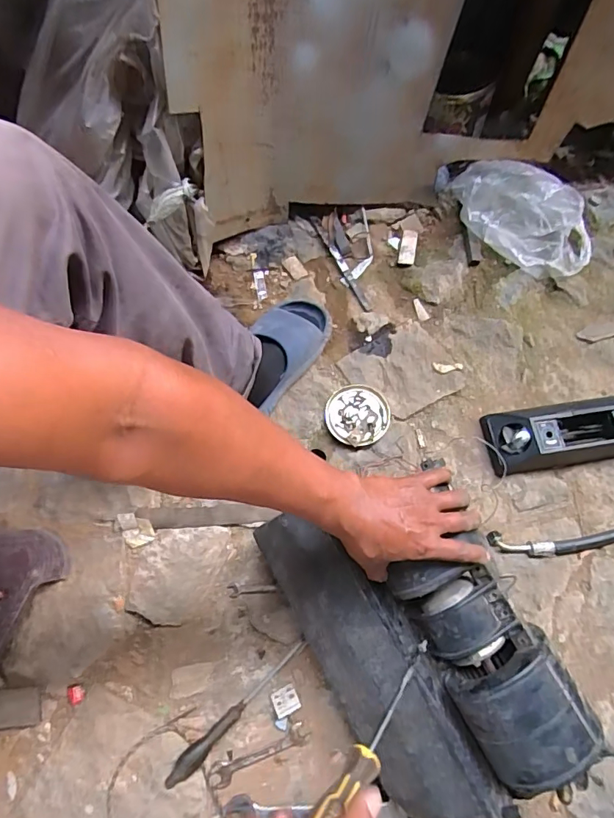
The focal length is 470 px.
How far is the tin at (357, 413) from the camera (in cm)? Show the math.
Opposite edges: (324, 417), (391, 417)
Real span across the line of sight ≈ 11.3 cm
Span in pixels = 391 − 324 = 67 px
Distance = focal length × real span / span in pixels = 470 × 11.3 / 67 = 79.3 cm
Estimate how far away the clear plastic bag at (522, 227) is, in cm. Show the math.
Opposite edges: (439, 168), (590, 259)
Real span across the line of sight ≈ 32.9 cm
Span in pixels = √((590 − 439)² + (259 − 168)²) = 176 px
Distance = focal length × real span / span in pixels = 470 × 32.9 / 176 = 87.9 cm
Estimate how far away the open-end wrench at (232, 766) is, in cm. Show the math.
Opposite edges: (207, 780), (302, 727)
Real span across the line of sight ≈ 15.3 cm
Span in pixels = √((302 − 207)² + (780 − 727)²) = 109 px
Distance = focal length × real span / span in pixels = 470 × 15.3 / 109 = 66.0 cm
